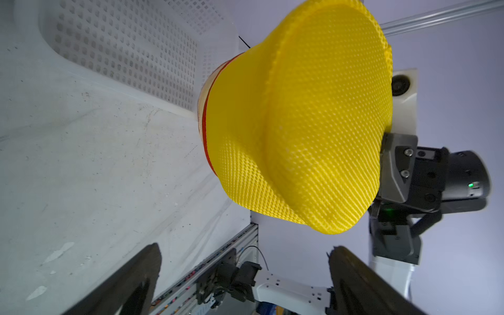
Prompt: The distance from the gripper fingertips to the white perforated basket at [136, 49] is what? Use cm.
Response: Around 40.2 centimetres, I'd say.

